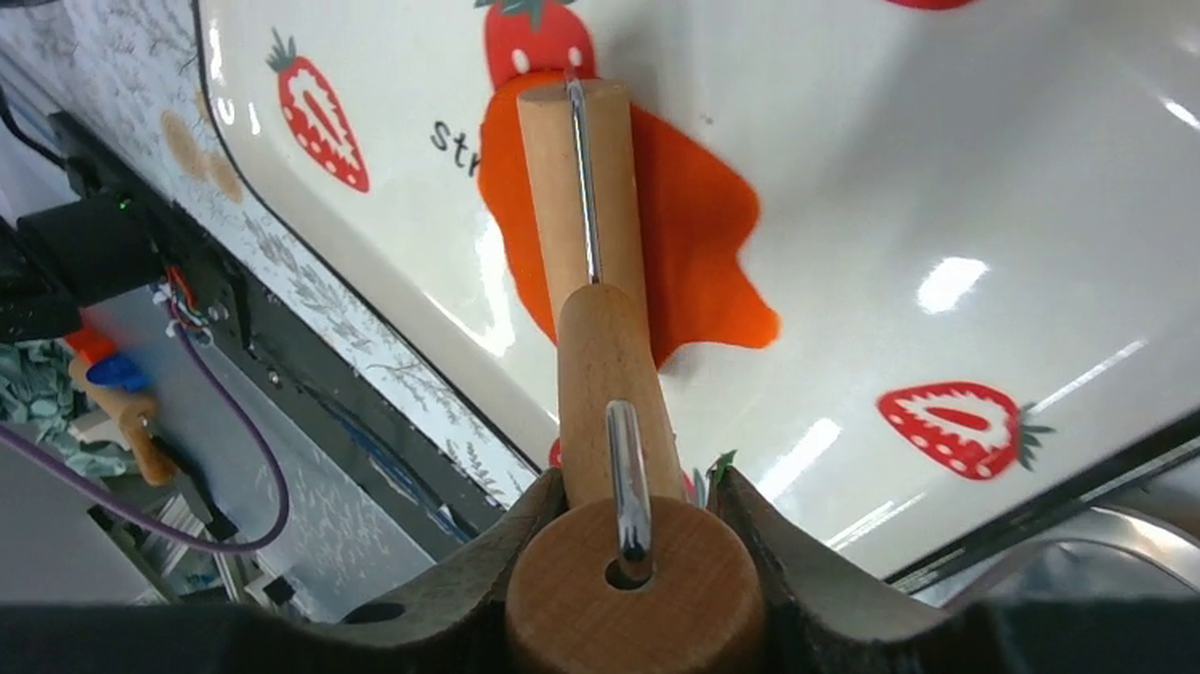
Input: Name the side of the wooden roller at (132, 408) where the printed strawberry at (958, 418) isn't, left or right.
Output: left
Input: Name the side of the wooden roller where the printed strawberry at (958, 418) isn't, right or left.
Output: left
